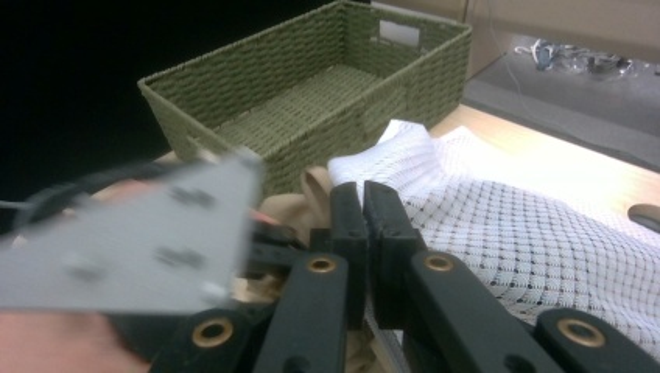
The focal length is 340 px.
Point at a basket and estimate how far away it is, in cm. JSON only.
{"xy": [296, 94], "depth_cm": 58.7}
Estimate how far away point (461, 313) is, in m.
0.055
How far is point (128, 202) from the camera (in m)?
0.100
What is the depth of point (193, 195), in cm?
10.8
